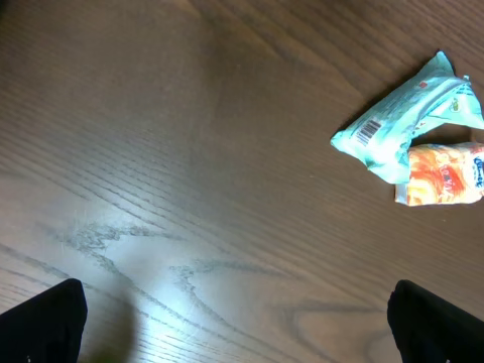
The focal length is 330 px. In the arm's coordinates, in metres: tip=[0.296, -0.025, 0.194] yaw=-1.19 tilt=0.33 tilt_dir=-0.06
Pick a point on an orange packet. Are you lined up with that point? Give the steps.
Orange packet: at (448, 172)
Going straight down, the gripper lands at: (202, 184)
Error right in the image ~ 0.217 m
Error up in the image ~ 0.014 m
Image right, in the arm's axes = (cos(yaw), sin(yaw)) = (cos(-1.19), sin(-1.19)) = (0.372, -0.928)
Image up, in the arm's axes = (-sin(yaw), cos(yaw)) = (0.928, 0.372)
Move = error right * image right + error up * image up = 0.217 * (0.372, -0.928) + 0.014 * (0.928, 0.372) = (0.094, -0.196) m
Target = tip + move = (0.296, -0.025) + (0.094, -0.196) = (0.390, -0.221) m
Length of the move = sqrt(0.094**2 + (-0.196)**2) = 0.217 m
Lined up (within 0.02 m)? 0.217 >= 0.02, so no
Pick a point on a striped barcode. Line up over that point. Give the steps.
Striped barcode: at (371, 126)
Going straight down, the gripper lands at: (202, 184)
Error right in the image ~ 0.142 m
Error up in the image ~ 0.054 m
Image right, in the arm's axes = (cos(yaw), sin(yaw)) = (cos(-1.19), sin(-1.19)) = (0.372, -0.928)
Image up, in the arm's axes = (-sin(yaw), cos(yaw)) = (0.928, 0.372)
Move = error right * image right + error up * image up = 0.142 * (0.372, -0.928) + 0.054 * (0.928, 0.372) = (0.103, -0.112) m
Target = tip + move = (0.296, -0.025) + (0.103, -0.112) = (0.399, -0.137) m
Length of the move = sqrt(0.103**2 + (-0.112)**2) = 0.152 m
Already lined up (within 0.02 m)? 0.152 >= 0.02, so no
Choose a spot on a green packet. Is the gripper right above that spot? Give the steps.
Green packet: at (434, 101)
Going straight down, the gripper lands at: (202, 184)
Error right in the image ~ 0.183 m
Error up in the image ~ 0.074 m
Image right, in the arm's axes = (cos(yaw), sin(yaw)) = (cos(-1.19), sin(-1.19)) = (0.372, -0.928)
Image up, in the arm's axes = (-sin(yaw), cos(yaw)) = (0.928, 0.372)
Move = error right * image right + error up * image up = 0.183 * (0.372, -0.928) + 0.074 * (0.928, 0.372) = (0.137, -0.142) m
Target = tip + move = (0.296, -0.025) + (0.137, -0.142) = (0.433, -0.167) m
Length of the move = sqrt(0.137**2 + (-0.142)**2) = 0.197 m
Lined up (within 0.02 m)? 0.197 >= 0.02, so no
